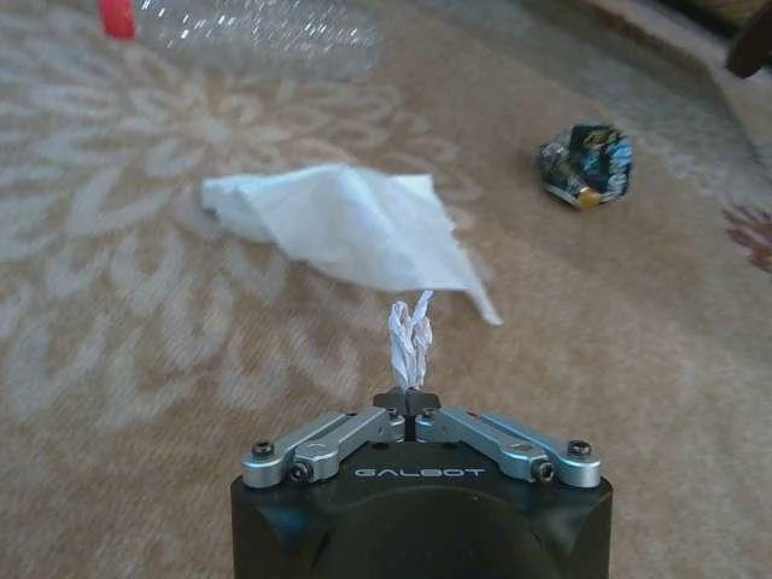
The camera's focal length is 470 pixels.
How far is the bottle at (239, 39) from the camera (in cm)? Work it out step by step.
Actual size ≈ 21.8 cm
Edge pixels: (121, 39), (378, 39)
Size in pixels = 378 − 121 = 257 px
Distance = focal length × actual size ÷ size in pixels = 470 × 21.8 ÷ 257 = 39.9 cm
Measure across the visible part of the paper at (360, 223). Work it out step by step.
Actual size ≈ 7.3 cm
Edge pixels: (344, 280), (375, 171)
Size in pixels = √((375 − 344)² + (280 − 171)²) = 113 px
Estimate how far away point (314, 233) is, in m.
0.276
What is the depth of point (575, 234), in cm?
43.6
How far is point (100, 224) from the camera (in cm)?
26.4
